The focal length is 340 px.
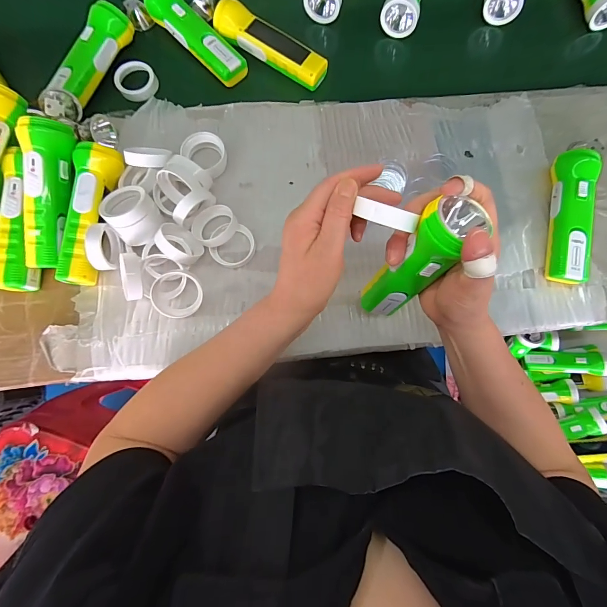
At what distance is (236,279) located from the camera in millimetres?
413

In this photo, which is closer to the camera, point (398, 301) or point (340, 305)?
point (398, 301)

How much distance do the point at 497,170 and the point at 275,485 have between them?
0.434 metres

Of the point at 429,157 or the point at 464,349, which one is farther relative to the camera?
the point at 429,157

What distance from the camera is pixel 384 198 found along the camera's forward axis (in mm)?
272

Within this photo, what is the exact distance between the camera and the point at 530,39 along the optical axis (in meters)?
0.437

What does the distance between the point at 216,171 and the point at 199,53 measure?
16.2 centimetres

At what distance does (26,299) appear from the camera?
41.7cm

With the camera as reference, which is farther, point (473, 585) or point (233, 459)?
point (233, 459)

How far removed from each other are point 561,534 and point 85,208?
0.499 metres

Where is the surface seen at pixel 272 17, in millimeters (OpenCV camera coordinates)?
(-53, -492, 545)

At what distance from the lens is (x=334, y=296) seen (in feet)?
1.329

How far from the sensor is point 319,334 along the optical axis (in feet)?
1.314

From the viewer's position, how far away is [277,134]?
1.399 feet

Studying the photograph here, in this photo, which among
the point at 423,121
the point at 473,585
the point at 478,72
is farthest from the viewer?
the point at 478,72

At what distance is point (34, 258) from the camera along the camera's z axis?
38.2cm

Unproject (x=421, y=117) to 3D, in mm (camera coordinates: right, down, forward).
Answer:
(159, -250, 419)

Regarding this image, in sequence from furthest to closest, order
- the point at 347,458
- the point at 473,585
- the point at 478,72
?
the point at 478,72
the point at 347,458
the point at 473,585

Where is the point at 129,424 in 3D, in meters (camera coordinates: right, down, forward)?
(-0.147, 0.101, 0.312)

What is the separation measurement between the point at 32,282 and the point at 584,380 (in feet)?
3.283

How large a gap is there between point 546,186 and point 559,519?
14.56 inches

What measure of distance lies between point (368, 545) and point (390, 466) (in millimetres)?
42

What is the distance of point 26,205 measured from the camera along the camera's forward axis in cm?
37.4
